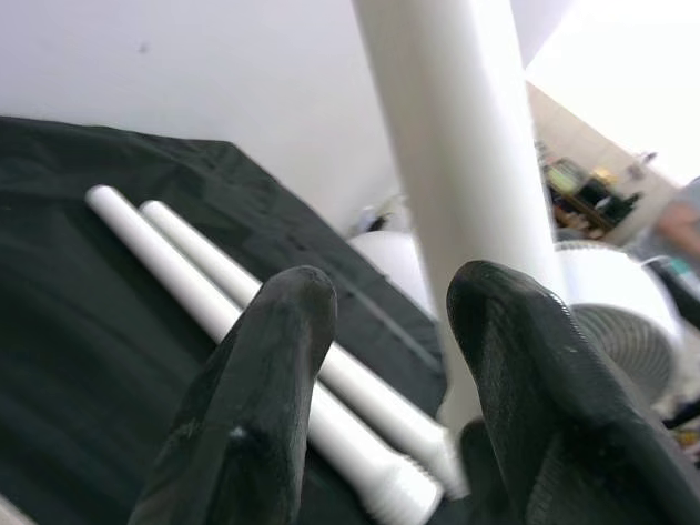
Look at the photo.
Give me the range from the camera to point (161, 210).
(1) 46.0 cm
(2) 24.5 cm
(1)
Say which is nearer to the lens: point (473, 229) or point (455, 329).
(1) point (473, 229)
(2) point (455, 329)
(2)
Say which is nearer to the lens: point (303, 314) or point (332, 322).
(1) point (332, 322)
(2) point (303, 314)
(2)
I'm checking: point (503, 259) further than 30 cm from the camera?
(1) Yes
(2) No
(2)
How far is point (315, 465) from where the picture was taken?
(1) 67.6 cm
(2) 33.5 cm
(2)
